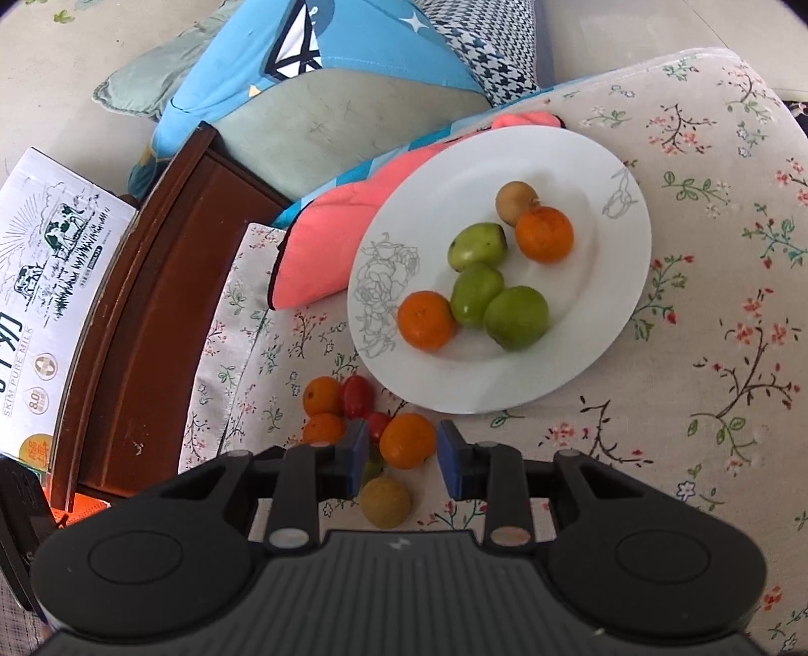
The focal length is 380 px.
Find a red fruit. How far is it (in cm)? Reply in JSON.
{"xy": [357, 395], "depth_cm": 23.9}
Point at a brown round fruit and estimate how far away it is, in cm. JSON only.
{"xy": [514, 197], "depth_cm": 19.8}
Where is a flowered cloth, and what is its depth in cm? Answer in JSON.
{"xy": [694, 404], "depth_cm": 12.7}
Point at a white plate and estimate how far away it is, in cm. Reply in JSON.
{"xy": [593, 290], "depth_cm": 17.0}
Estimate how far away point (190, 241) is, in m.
0.40
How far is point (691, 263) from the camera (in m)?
0.15
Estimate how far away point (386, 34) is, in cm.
25.6
